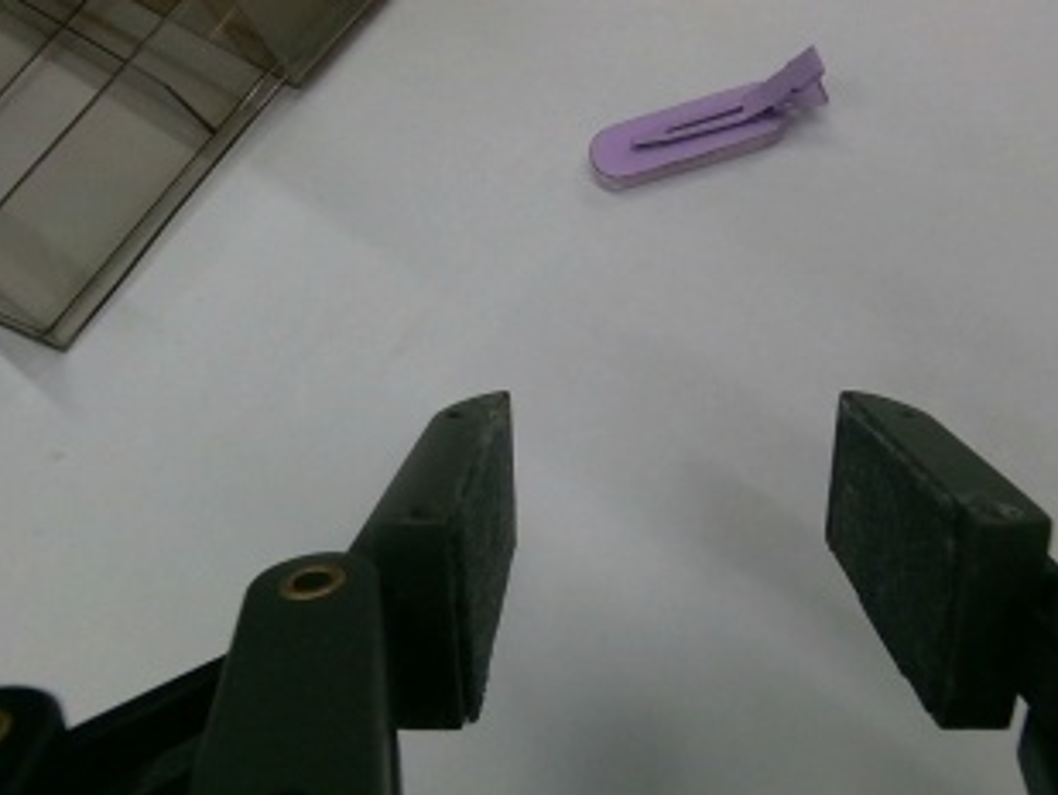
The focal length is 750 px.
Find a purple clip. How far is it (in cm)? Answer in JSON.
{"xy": [731, 125], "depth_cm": 16.3}
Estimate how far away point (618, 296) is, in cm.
15.8
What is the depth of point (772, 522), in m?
0.138
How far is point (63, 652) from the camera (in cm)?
15.1
